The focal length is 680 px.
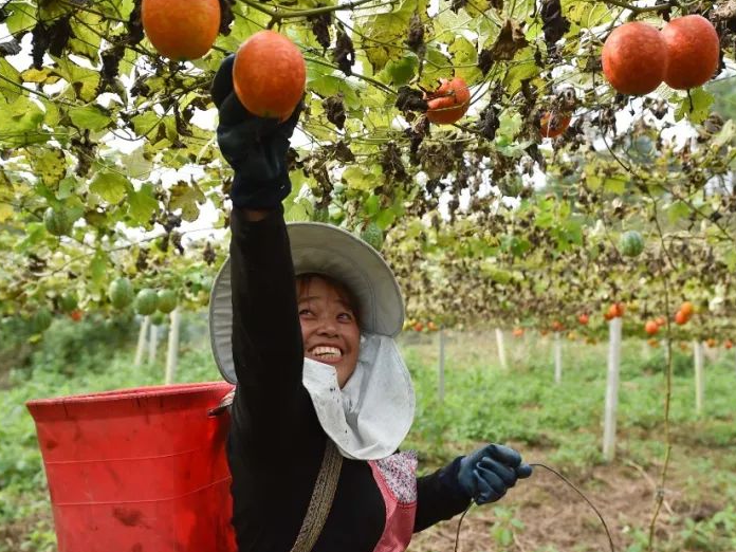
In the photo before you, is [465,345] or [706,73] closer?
[706,73]

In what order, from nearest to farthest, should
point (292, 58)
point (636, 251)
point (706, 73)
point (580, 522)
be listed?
1. point (292, 58)
2. point (706, 73)
3. point (636, 251)
4. point (580, 522)

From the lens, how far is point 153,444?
188 cm

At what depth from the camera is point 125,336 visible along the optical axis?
2311 cm

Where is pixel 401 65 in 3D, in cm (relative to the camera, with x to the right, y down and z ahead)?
(9, -55, 177)

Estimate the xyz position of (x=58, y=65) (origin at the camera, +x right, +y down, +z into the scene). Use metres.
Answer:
(-0.83, -0.57, 1.84)

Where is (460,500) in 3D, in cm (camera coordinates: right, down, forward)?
(31, 74, 223)

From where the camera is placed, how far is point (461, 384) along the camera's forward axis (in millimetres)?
17889

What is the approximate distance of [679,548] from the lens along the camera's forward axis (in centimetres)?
598

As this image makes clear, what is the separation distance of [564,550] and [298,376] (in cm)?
535

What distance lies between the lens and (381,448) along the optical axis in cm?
181

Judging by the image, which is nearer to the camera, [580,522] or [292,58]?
[292,58]

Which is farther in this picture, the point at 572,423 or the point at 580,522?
the point at 572,423

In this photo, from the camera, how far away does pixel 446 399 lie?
49.4 ft

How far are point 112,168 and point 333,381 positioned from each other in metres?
1.29

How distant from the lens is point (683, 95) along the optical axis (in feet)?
7.27

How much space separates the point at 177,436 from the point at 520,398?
1452 centimetres

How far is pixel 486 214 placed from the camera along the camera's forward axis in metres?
3.65

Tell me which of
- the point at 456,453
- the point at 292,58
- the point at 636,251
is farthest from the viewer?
the point at 456,453

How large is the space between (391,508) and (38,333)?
4.83 metres

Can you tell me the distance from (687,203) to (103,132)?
2828 millimetres

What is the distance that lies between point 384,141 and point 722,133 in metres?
1.54

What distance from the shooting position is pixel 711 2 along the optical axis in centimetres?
160
